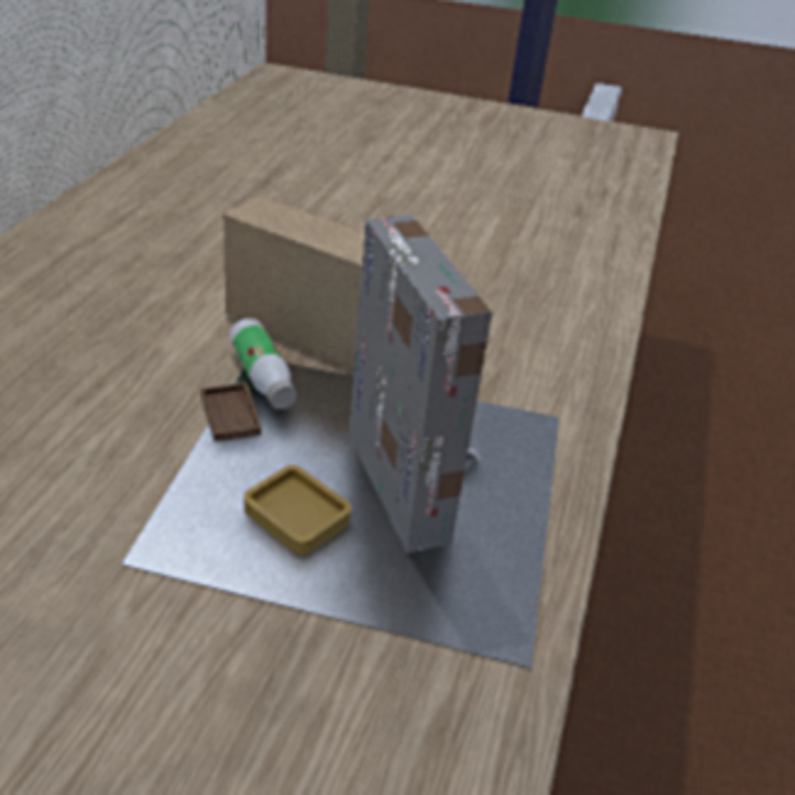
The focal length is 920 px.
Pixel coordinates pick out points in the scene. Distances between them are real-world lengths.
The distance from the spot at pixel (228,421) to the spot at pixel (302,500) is 6 in.
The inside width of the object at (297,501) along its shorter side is 2 in.
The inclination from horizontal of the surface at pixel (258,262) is 90°.
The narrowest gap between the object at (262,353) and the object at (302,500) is 4 in.
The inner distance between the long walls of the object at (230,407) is 2 in.
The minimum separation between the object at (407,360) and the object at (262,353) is 3 in.
